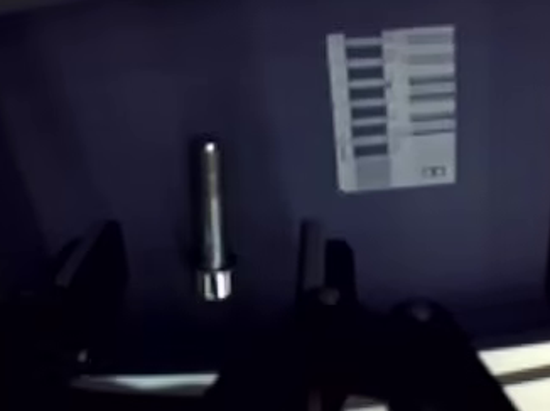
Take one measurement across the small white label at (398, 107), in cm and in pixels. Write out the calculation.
Actual size ≈ 3.6 cm
Edge pixels: (335, 113), (456, 103)
Size in the image = sqrt((456 - 335)^2 + (113 - 103)^2) = 121 px
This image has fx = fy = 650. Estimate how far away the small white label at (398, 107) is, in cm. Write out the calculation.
Distance from the camera = focal length * actual size / size in the image = 650 * 3.6 / 121 = 19.3 cm
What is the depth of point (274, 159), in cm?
19.4
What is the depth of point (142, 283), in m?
0.215
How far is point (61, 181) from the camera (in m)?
0.196
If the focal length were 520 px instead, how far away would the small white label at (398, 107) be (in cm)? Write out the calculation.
Distance from the camera = focal length * actual size / size in the image = 520 * 3.6 / 121 = 15.5 cm
